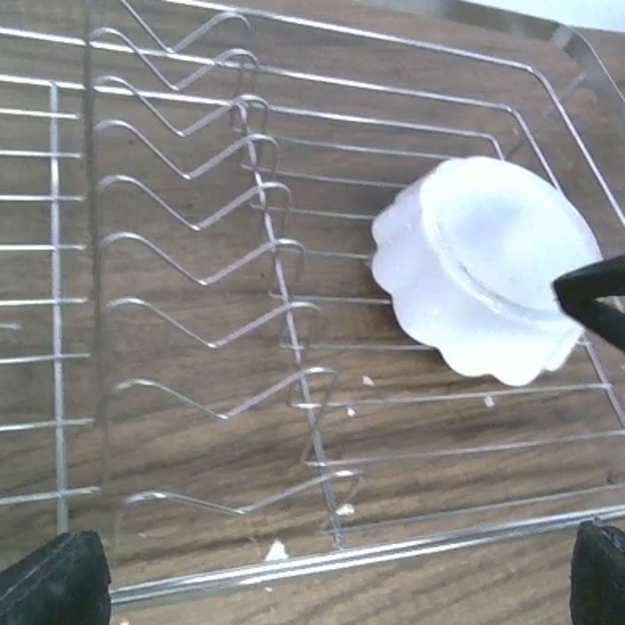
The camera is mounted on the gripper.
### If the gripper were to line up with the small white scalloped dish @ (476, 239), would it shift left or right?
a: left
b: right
b

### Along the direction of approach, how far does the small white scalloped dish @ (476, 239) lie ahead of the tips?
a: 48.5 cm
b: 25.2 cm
b

